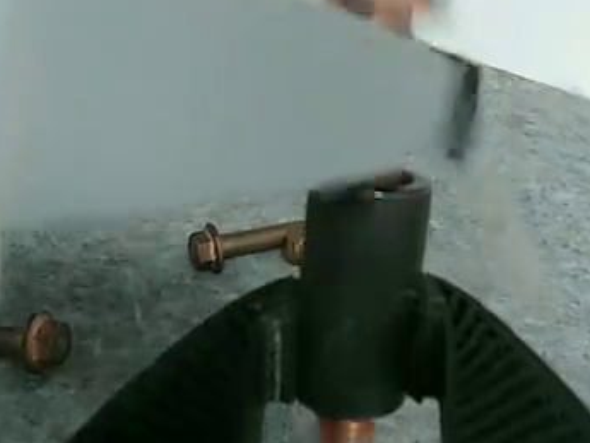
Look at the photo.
### the sleeve seen at <363, 250> further from lens than point <24, 354>
Answer yes or no.
no

### Could you tell me how far apart point <336, 247> and the sleeve seen at <363, 250> really are? (in centimeters) Leave out the unit.
0.4

### Point <542, 344> vs point <346, 288>: is the first one nearer the camera? Answer yes or no.
no

### point <336, 247> further from lens than point <141, 233>
Answer yes or no.
no

### Is distance camera to point <320, 221> smaller than 30 centimetres? Answer yes or no.
yes

